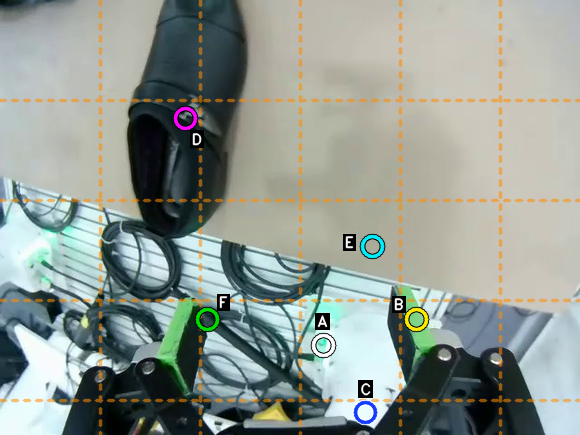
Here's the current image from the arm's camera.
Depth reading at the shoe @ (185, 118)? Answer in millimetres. It's roughly 249 millimetres from the lens.
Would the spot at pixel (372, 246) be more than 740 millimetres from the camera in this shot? no
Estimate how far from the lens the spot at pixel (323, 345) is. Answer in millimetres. Maybe 553 millimetres.
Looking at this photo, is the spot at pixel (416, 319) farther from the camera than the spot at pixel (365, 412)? no
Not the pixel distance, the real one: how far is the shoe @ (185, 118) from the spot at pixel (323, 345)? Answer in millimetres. roughly 449 millimetres
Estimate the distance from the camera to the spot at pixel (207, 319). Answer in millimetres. It's roughly 599 millimetres from the lens.
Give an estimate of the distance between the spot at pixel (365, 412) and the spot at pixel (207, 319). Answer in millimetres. About 343 millimetres.
